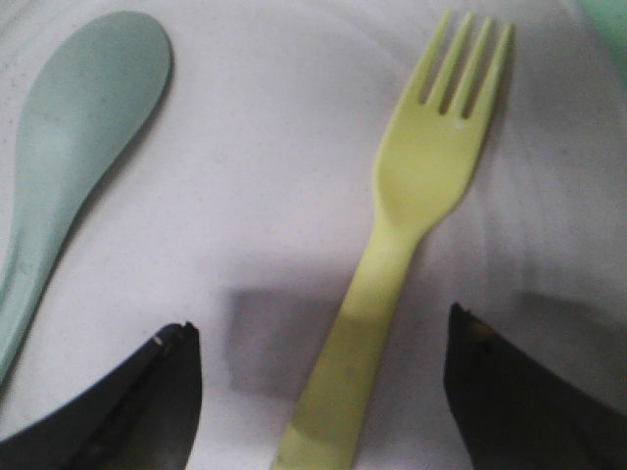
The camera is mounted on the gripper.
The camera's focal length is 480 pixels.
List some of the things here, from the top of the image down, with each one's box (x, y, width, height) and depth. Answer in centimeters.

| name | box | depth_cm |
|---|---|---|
| green spoon | [0, 12, 171, 372] | 13.9 |
| yellow fork | [272, 12, 241, 458] | 13.0 |

